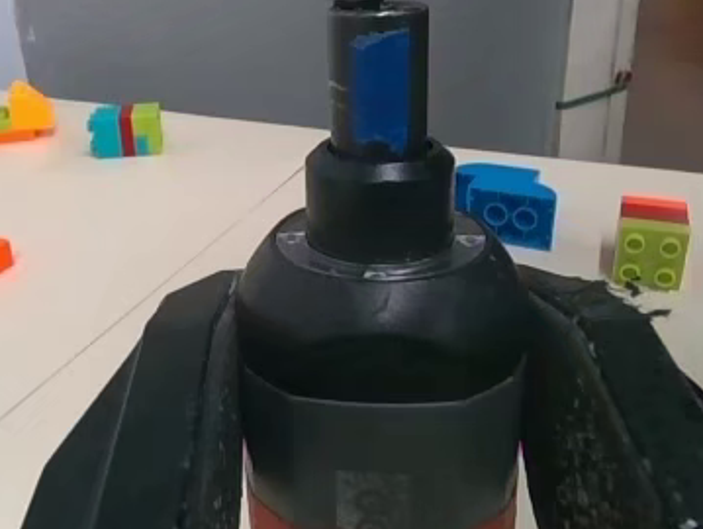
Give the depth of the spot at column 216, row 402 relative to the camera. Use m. 0.072m
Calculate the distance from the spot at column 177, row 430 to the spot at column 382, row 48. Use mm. 40mm
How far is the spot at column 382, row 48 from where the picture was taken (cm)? 7.4cm
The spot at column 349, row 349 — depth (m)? 0.078m
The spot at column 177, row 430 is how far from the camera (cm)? 6.7cm
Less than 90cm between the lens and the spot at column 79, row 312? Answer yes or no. yes
